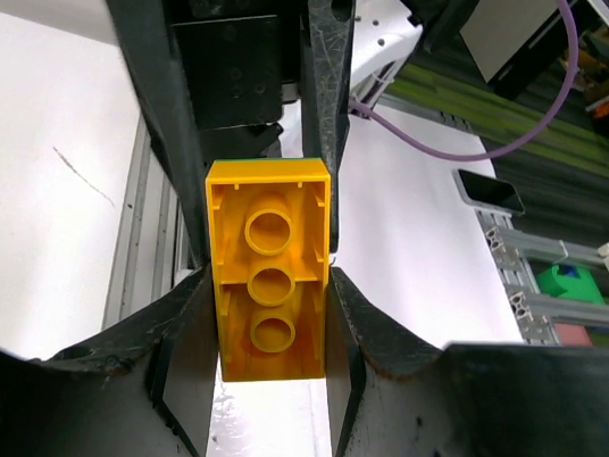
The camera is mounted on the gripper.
Input: Distance of the spot at (x=573, y=118) from camera < 2.3 m? Yes or no?
Output: no
Input: please estimate depth for the spot at (x=569, y=106)
I need it in m.
Output: 3.87
Input: How far away from the viewer does the spot at (x=419, y=218) sit (m)?
Output: 0.71
Input: Does the spot at (x=47, y=356) appear closer to the camera than the spot at (x=550, y=50) in this picture? Yes or no?
Output: yes
Input: how far away is the spot at (x=239, y=399) from the camera in this shot
I need it in m.
Output: 0.43
Input: Could you work out the distance between the spot at (x=573, y=118) and the spot at (x=47, y=356) (m)?
Output: 4.29
